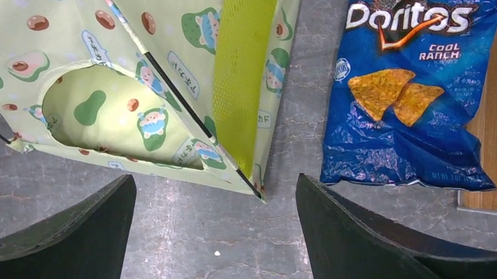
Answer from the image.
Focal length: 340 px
Current distance from fingertips to the blue chip bag located at [412, 73], in mm? A rough figure will do. Tell me briefly.
Estimated at 306 mm.

